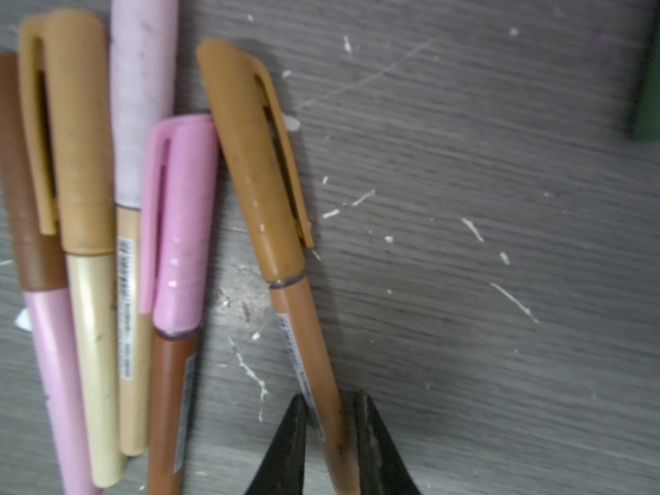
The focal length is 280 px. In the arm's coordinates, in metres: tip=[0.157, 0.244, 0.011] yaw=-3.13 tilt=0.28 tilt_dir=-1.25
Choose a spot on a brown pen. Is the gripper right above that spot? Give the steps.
Brown pen: at (298, 317)
Where the gripper would land: (330, 408)
Error right in the picture ~ -0.008 m
Error up in the picture ~ 0.035 m
Picture right, in the arm's axes = (cos(yaw), sin(yaw)) = (cos(-3.13), sin(-3.13)) = (-1.000, -0.012)
Picture up, in the arm's axes = (-sin(yaw), cos(yaw)) = (0.012, -1.000)
Move = error right * picture right + error up * picture up = -0.008 * (-1.000, -0.012) + 0.035 * (0.012, -1.000) = (0.008, -0.035) m
Target = tip + move = (0.157, 0.244) + (0.008, -0.035) = (0.165, 0.209) m
Length of the move = sqrt(0.008**2 + (-0.035)**2) = 0.036 m
Lined up (within 0.02 m)? 0.036 >= 0.02, so no
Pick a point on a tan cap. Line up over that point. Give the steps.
Tan cap: at (255, 158)
Where the gripper would land: (330, 408)
Error right in the picture ~ -0.017 m
Error up in the picture ~ 0.075 m
Picture right, in the arm's axes = (cos(yaw), sin(yaw)) = (cos(-3.13), sin(-3.13)) = (-1.000, -0.012)
Picture up, in the arm's axes = (-sin(yaw), cos(yaw)) = (0.012, -1.000)
Move = error right * picture right + error up * picture up = -0.017 * (-1.000, -0.012) + 0.075 * (0.012, -1.000) = (0.018, -0.075) m
Target = tip + move = (0.157, 0.244) + (0.018, -0.075) = (0.175, 0.169) m
Length of the move = sqrt(0.018**2 + (-0.075)**2) = 0.077 m
Lined up before the move (within 0.02 m)? 0.077 >= 0.02, so no
